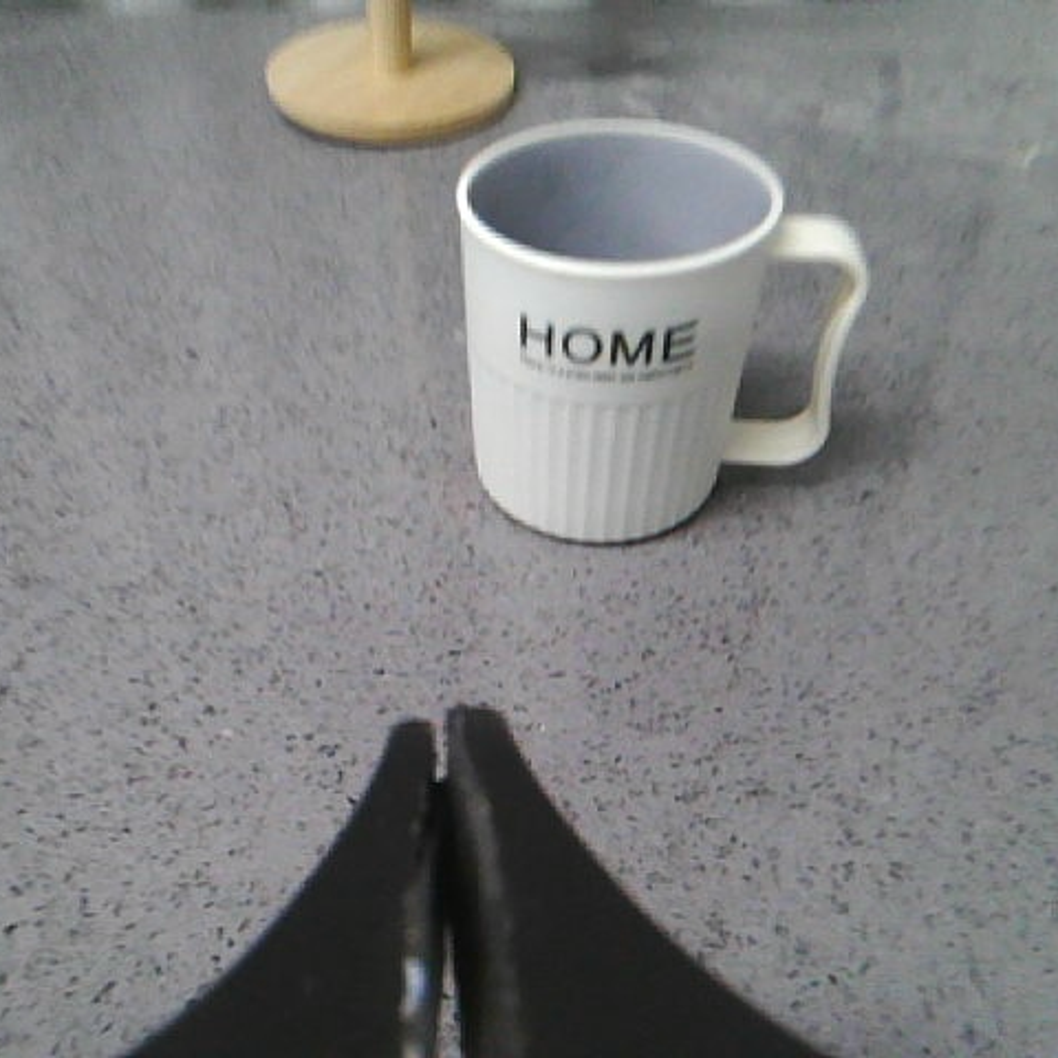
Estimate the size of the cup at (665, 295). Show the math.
True span ≈ 11.1 cm
Edges: (654, 122), (681, 522)
Span in the image = √((681 − 654)² + (522 − 122)²) = 401 px
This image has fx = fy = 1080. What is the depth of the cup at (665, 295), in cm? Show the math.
Depth = focal length × true span / span in the image = 1080 × 11.1 / 401 = 29.9 cm
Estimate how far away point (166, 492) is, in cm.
33.4
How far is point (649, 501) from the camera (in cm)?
29.9
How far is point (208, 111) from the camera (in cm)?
54.4
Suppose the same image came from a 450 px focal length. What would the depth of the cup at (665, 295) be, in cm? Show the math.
Depth = focal length × true span / span in the image = 450 × 11.1 / 401 = 12.5 cm
